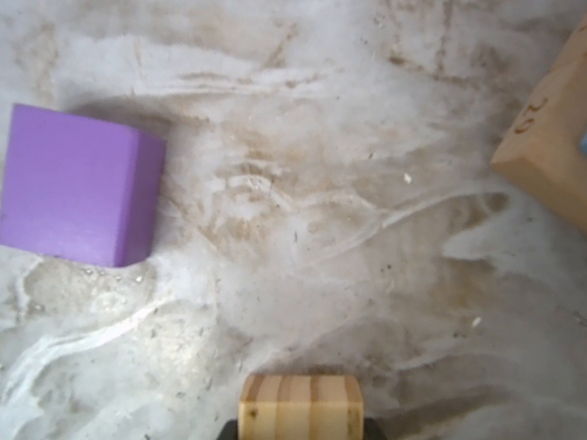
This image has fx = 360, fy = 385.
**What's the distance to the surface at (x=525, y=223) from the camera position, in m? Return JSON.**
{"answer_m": 0.092}

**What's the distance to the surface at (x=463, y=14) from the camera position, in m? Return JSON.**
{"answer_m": 0.091}

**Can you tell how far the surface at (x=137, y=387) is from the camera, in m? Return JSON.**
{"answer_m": 0.096}

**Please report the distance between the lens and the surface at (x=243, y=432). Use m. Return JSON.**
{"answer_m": 0.080}

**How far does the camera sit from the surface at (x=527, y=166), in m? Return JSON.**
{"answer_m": 0.081}

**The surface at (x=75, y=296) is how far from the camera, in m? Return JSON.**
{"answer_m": 0.096}

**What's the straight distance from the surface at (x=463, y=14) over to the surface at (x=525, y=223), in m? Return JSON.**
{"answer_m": 0.053}

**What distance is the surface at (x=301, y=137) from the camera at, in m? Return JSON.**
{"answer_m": 0.093}

